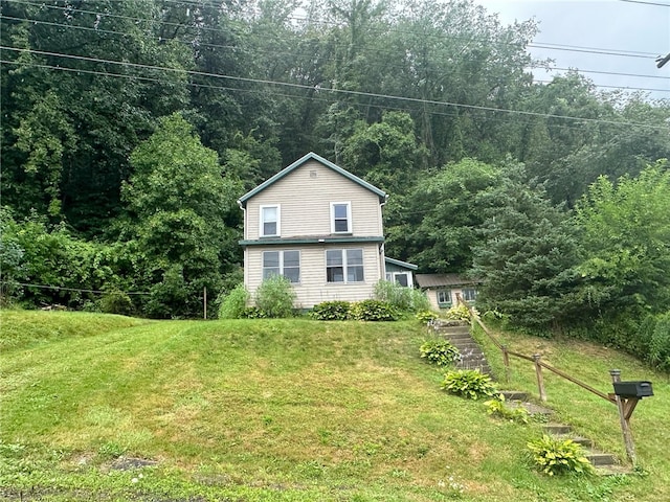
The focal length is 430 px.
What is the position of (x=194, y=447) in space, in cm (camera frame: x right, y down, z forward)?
(-213, 298, 646)

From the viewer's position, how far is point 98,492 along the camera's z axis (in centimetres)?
503

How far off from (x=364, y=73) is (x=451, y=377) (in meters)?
32.3

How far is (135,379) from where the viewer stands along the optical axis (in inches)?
340

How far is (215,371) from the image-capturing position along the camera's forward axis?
9414 millimetres

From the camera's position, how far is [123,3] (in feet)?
74.8

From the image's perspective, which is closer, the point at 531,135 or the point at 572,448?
the point at 572,448

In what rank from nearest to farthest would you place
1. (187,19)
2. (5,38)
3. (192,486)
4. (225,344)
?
(192,486), (225,344), (5,38), (187,19)

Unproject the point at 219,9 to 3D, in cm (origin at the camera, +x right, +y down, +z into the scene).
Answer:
(-875, -1826, 3225)

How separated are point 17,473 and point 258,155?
28803mm

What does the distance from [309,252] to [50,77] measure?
1648cm

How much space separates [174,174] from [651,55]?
1989 centimetres

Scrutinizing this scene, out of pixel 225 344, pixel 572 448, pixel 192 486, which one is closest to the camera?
pixel 192 486

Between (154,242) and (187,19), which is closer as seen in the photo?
(154,242)

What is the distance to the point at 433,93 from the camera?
37.4 metres

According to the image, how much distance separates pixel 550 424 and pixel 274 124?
3151 cm

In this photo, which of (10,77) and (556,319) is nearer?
(556,319)

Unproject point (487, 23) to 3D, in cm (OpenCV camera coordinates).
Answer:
(1373, -2052, 3841)

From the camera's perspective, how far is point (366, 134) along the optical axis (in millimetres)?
31047

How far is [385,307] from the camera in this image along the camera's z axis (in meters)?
14.7

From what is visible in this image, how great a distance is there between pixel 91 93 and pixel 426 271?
21430mm

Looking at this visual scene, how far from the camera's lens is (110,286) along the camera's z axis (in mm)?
19516

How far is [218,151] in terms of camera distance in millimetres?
31109
